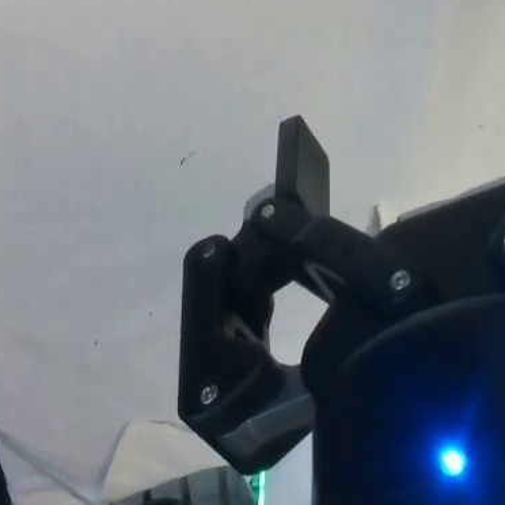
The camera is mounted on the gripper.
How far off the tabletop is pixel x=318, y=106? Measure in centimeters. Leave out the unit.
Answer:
0.0
